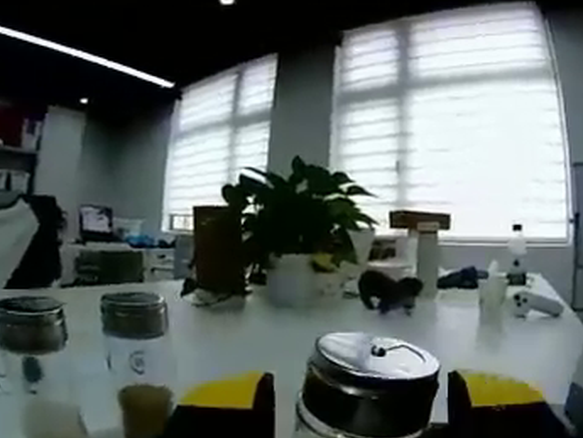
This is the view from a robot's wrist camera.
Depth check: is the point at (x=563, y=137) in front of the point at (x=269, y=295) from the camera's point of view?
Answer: no
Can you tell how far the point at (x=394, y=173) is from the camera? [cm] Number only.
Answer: 242
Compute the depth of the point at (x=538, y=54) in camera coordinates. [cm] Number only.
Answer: 180
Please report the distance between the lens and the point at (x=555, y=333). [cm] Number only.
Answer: 48
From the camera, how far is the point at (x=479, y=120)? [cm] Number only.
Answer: 206
